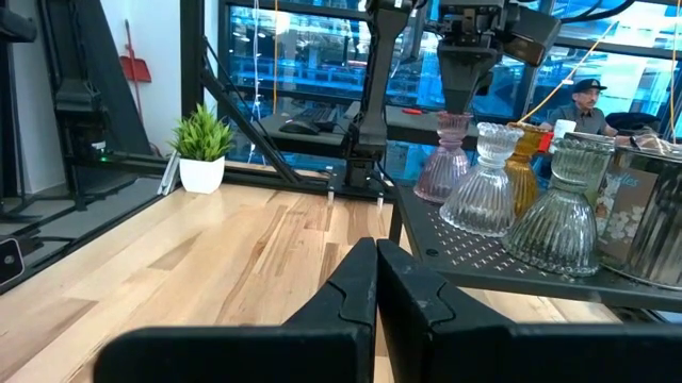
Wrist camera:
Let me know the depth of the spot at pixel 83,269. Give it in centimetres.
40.4

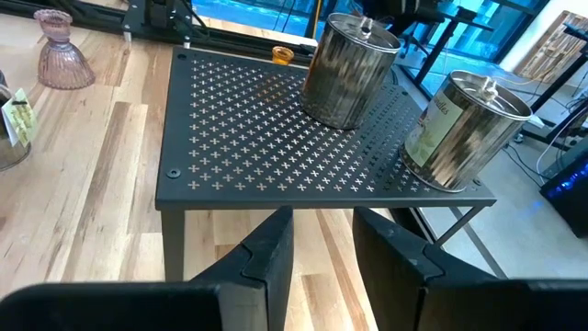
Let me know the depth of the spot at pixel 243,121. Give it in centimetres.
27.2

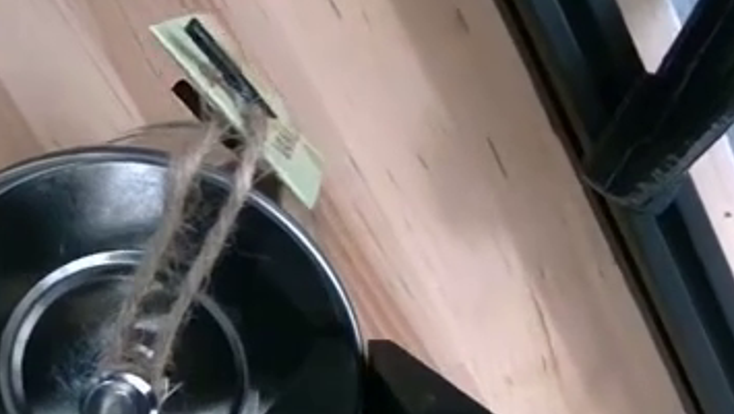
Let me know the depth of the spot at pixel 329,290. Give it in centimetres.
11.0

